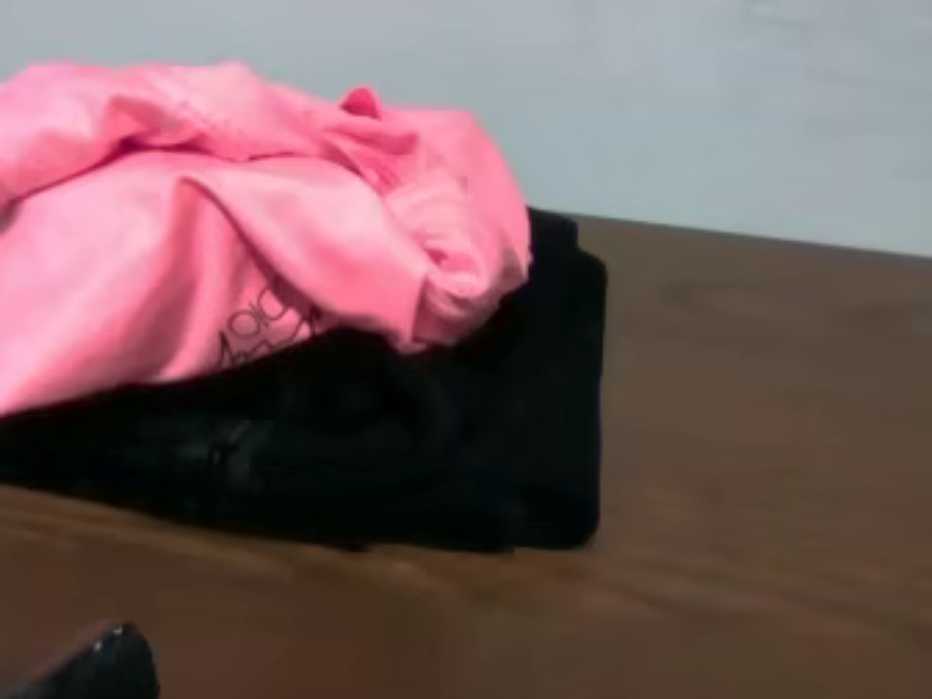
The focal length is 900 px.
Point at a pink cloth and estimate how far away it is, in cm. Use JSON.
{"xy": [236, 214], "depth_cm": 27.9}
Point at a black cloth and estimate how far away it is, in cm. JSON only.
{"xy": [347, 443], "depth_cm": 32.3}
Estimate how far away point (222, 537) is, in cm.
33.1
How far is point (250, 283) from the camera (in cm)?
29.2
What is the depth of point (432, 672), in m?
0.291
